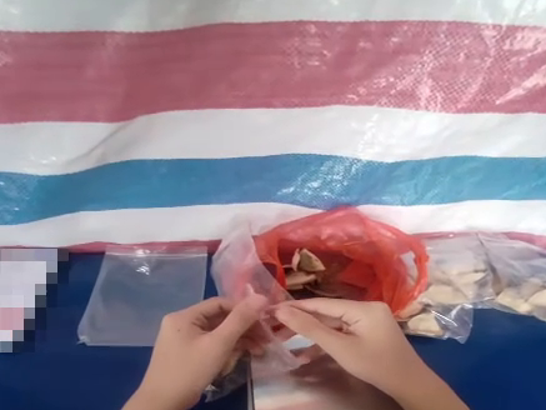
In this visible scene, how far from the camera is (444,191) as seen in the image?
1.487 ft

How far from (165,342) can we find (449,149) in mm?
343

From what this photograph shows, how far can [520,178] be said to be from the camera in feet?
1.495

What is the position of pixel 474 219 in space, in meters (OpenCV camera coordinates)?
(0.255, 0.022, 0.503)

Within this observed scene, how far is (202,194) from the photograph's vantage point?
45.5cm

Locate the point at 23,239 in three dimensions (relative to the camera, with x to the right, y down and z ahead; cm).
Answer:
(-28.5, 5.4, 48.0)

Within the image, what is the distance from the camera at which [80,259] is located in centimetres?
50.9

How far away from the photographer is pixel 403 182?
17.18 inches

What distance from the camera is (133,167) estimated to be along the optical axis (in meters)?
0.421

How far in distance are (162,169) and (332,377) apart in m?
0.319

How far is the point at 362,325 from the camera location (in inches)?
10.24

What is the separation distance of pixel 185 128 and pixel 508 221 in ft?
1.359

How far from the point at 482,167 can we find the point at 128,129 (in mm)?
342

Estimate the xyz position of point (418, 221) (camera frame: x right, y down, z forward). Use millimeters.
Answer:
(178, 26, 488)

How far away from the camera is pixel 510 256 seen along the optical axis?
17.36 inches

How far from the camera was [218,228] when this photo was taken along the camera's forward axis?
47.9 cm

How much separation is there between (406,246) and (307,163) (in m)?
0.150

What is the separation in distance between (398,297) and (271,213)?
19.2 centimetres
